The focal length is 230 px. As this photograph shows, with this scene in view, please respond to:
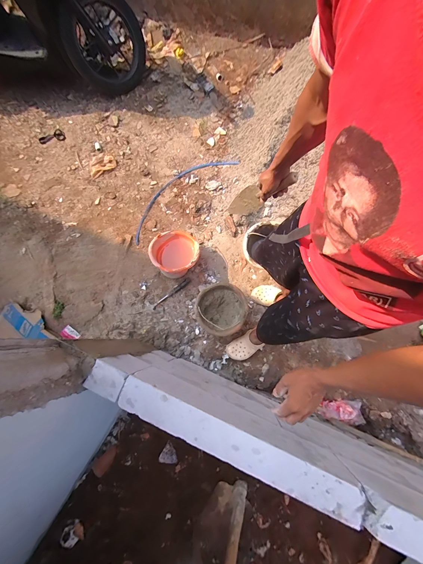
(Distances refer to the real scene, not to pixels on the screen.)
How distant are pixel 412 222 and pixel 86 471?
1375 mm

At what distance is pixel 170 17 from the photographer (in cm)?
150.9

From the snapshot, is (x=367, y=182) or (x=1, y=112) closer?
(x=367, y=182)

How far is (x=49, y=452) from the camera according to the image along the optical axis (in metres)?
0.983

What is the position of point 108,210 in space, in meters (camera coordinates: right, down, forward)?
(-0.611, -0.429, 1.400)

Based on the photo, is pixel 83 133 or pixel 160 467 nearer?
pixel 160 467

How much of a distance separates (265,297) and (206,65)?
152.0 cm

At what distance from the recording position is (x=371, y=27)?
171 millimetres

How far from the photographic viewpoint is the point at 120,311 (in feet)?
3.883

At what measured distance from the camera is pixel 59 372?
51.1 cm

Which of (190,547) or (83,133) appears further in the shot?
(83,133)

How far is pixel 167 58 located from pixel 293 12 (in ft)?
2.546

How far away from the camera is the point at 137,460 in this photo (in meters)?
1.030

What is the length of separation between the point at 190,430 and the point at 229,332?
1.885 feet

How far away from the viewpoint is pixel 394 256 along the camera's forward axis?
0.732 feet

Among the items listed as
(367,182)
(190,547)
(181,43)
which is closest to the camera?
(367,182)

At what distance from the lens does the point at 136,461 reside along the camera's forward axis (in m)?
1.028

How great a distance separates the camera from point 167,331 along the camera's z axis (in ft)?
3.948

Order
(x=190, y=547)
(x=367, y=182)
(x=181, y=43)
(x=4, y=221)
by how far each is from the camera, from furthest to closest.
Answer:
1. (x=181, y=43)
2. (x=4, y=221)
3. (x=190, y=547)
4. (x=367, y=182)

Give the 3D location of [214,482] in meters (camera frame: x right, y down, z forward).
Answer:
(0.013, 0.846, 0.991)

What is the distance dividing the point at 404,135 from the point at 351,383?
37.5 centimetres

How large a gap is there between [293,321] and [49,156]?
178.6 centimetres

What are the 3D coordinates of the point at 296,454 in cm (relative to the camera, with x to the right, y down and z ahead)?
(19.4, 39.1, 53.3)
